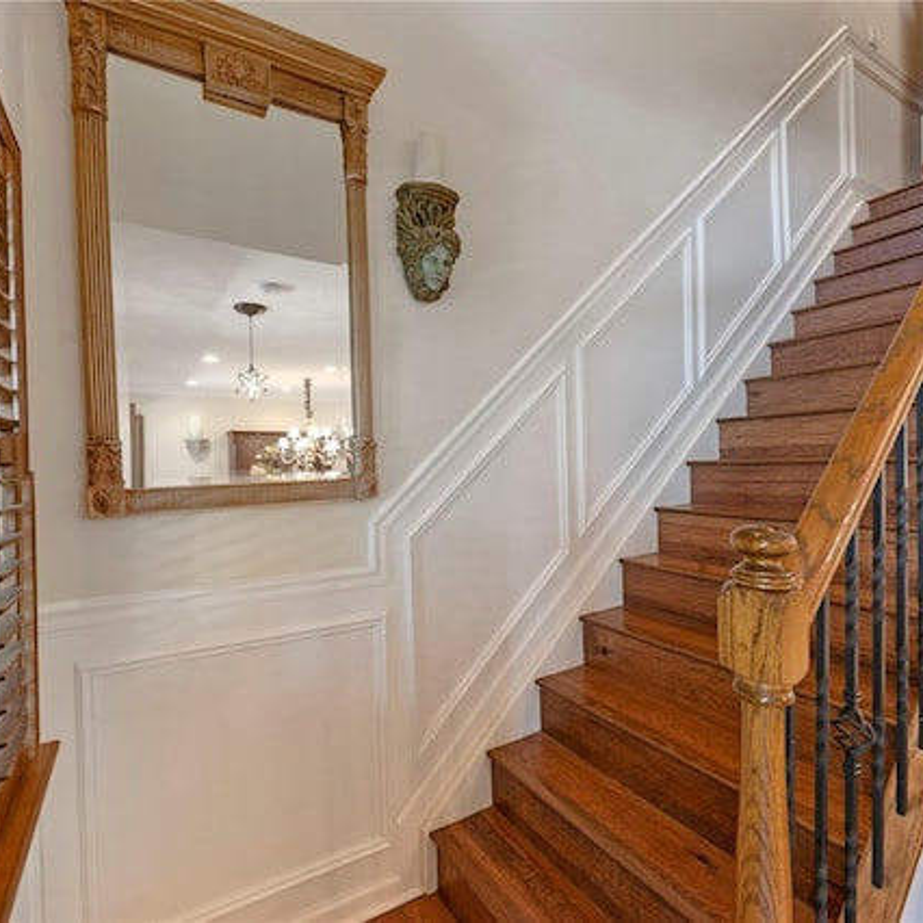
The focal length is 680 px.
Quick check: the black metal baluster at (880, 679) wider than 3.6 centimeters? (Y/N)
N
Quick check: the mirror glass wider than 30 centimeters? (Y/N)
Y
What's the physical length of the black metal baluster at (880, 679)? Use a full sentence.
The object referred to as the black metal baluster at (880, 679) is roughly 73 centimeters long.
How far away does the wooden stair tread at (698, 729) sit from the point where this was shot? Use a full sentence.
The distance from the camera to the wooden stair tread at (698, 729) is 175 centimeters.
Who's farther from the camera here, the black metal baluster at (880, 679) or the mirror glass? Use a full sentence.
Of the pair the black metal baluster at (880, 679) and the mirror glass, the one farther out is the mirror glass.
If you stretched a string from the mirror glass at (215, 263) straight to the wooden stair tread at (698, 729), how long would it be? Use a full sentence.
Measured point to point, the mirror glass at (215, 263) and the wooden stair tread at (698, 729) are 170 centimeters apart.
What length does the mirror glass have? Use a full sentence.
The estimated length of the mirror glass is 98 centimeters.
